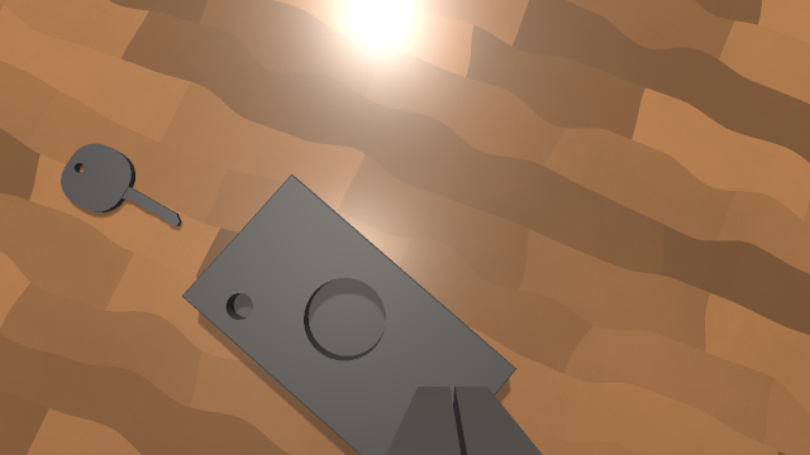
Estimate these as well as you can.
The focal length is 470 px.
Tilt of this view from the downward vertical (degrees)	5
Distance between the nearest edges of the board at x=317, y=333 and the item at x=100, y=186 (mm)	24
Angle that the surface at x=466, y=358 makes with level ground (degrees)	0
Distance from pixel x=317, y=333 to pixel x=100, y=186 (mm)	102
